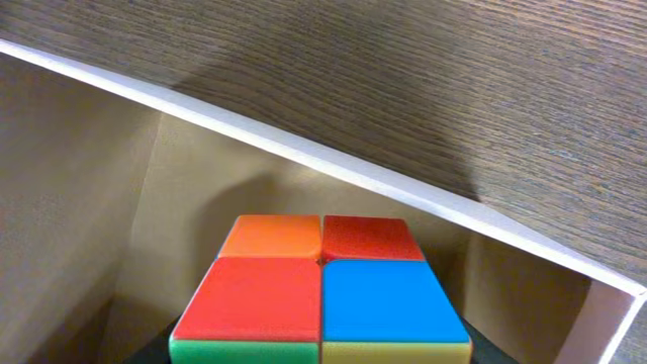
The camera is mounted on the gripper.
> Looking down from my wrist, is the coloured cube at pixel (266,236) off to my left?
yes
